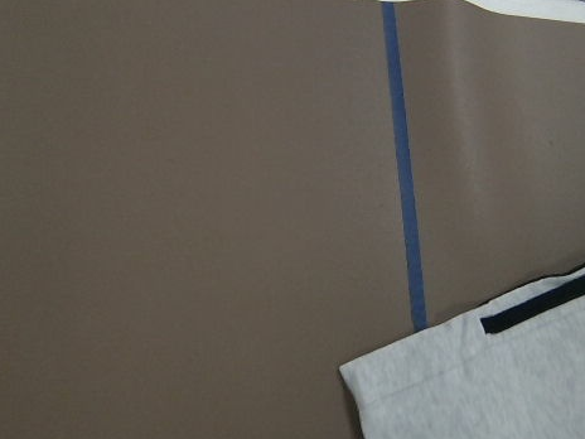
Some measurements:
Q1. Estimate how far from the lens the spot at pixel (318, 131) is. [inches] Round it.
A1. 16 in.

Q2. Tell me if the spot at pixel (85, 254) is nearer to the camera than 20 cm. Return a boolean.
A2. False

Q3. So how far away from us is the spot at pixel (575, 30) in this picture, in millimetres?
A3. 491 mm.

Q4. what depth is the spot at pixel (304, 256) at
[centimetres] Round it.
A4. 37 cm.

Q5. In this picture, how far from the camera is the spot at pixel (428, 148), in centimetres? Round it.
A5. 42 cm.

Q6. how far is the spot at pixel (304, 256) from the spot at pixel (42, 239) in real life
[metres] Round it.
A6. 0.16 m.

